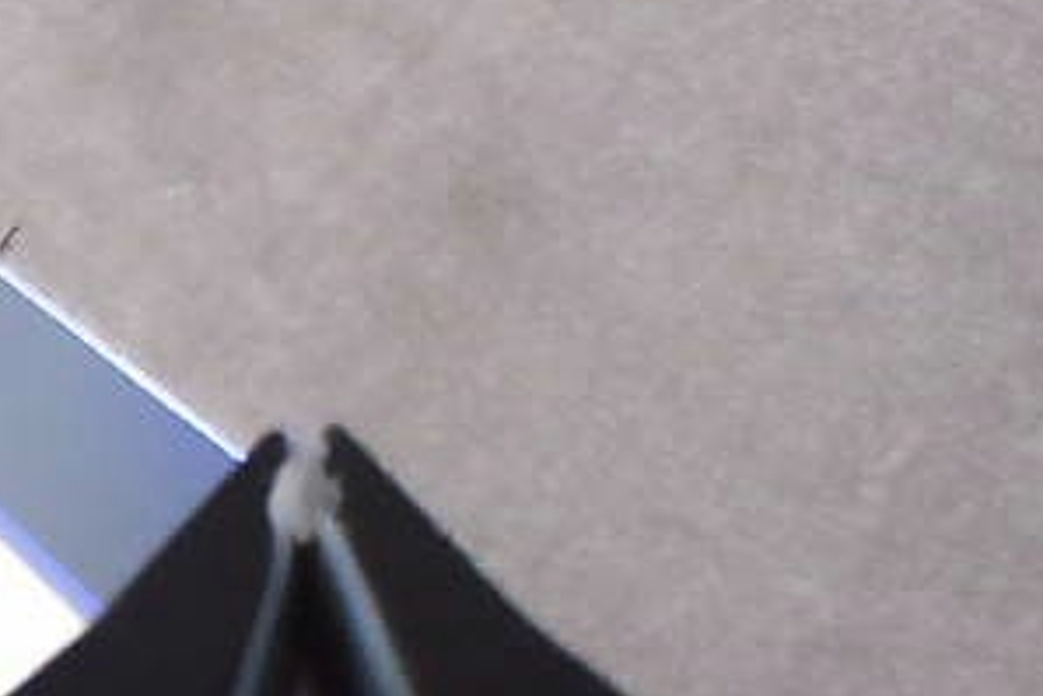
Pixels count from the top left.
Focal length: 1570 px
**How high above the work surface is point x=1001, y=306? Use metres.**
approximately 0.000 metres

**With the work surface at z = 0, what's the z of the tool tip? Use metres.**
approximately 0.205 metres

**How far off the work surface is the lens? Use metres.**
approximately 0.328 metres

